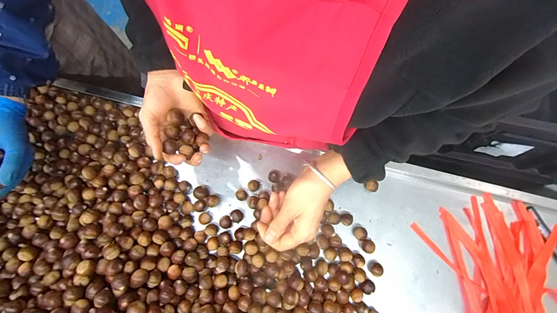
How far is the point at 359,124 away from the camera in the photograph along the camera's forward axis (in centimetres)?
25.0

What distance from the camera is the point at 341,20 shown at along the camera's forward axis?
6.38 inches

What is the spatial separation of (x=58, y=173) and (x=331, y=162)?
47.8 centimetres

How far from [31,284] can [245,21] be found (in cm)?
52.1

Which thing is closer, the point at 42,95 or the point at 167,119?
the point at 167,119

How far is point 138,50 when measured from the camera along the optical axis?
14.73 inches

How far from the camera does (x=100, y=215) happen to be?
435 millimetres

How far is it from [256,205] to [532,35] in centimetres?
39.9

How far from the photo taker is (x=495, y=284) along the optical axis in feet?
1.485

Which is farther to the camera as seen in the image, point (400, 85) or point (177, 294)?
point (177, 294)

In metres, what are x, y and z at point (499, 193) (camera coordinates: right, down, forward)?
(0.410, 0.070, 0.490)

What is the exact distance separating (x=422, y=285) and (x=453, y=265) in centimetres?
6.9

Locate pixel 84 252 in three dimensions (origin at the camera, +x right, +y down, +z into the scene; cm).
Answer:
(-29.1, 14.4, 39.6)

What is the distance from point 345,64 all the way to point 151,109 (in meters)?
0.295

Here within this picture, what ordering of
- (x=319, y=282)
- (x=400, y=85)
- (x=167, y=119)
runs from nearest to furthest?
(x=400, y=85), (x=167, y=119), (x=319, y=282)

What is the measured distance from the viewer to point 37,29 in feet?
1.256

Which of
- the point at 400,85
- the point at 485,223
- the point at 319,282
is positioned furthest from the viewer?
the point at 485,223

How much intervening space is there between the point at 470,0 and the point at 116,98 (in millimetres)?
658

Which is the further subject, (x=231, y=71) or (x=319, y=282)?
(x=319, y=282)

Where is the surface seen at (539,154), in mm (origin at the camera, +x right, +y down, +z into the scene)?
(496, -4, 501)

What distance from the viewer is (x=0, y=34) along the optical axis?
360mm

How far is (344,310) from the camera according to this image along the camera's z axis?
0.433 m

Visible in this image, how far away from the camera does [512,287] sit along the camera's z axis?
1.468 ft
